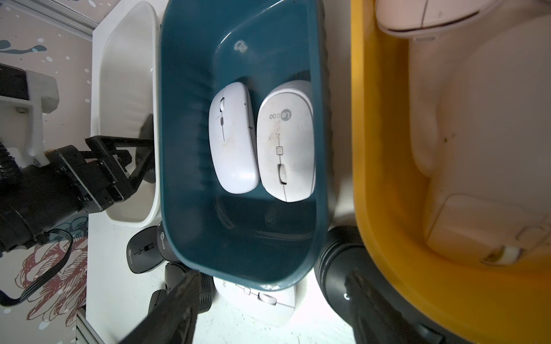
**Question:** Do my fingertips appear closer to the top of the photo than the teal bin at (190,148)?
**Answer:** No

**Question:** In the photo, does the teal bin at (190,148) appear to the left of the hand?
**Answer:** Yes

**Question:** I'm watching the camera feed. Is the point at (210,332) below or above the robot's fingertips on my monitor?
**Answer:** Below

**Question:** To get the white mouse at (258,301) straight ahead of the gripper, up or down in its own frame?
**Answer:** down

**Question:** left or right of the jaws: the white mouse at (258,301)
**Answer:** left

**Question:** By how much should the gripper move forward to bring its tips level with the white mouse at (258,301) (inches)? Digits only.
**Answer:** 2

